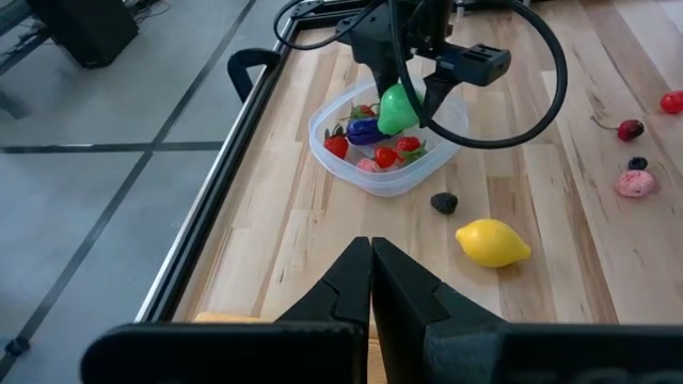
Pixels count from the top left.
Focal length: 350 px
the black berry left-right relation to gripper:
Right
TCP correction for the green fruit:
Right: 50 mm; up: 16 mm
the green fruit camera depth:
389 mm
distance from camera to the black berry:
369 mm
